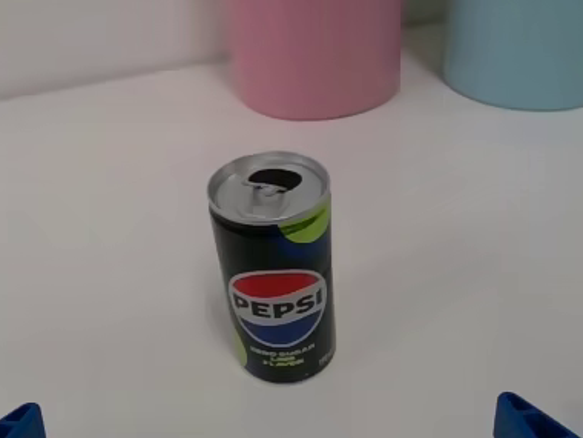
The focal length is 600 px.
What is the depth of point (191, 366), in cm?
31.4
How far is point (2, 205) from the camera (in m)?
0.45
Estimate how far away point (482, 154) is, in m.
0.44
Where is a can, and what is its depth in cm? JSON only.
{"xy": [273, 269], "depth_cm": 25.0}
